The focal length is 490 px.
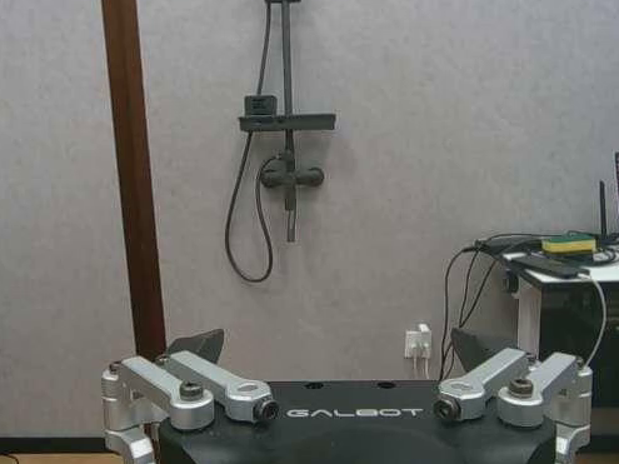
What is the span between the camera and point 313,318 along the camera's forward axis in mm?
1617

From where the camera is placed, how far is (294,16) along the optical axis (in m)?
1.47

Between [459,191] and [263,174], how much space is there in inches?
23.96

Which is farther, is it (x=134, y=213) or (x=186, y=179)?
(x=186, y=179)

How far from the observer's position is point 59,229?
5.303 feet

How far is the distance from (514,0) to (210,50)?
91.5 cm

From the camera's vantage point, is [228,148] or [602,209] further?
[228,148]

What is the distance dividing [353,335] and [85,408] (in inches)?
38.02

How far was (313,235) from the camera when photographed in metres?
1.57

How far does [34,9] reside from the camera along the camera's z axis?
1507 millimetres

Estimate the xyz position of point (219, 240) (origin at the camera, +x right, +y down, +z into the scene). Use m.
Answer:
(-0.289, 0.028, 1.591)

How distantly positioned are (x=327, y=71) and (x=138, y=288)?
95.1 cm

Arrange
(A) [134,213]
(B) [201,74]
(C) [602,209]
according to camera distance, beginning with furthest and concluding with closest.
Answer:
1. (B) [201,74]
2. (C) [602,209]
3. (A) [134,213]

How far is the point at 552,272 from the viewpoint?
1069mm

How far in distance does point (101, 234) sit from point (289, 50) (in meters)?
0.84

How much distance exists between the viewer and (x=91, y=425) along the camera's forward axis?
5.667 ft

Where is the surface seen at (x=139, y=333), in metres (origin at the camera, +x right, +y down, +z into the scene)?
(-0.284, 0.169, 0.825)

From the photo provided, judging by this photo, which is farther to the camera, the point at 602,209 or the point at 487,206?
the point at 487,206

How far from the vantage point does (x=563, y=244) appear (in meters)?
1.21

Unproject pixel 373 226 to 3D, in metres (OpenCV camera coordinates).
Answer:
(0.201, -0.016, 1.558)

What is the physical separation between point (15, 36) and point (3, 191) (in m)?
0.49

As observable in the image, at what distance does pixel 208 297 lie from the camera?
1624 mm

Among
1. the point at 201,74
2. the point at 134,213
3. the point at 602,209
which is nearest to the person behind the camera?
the point at 134,213
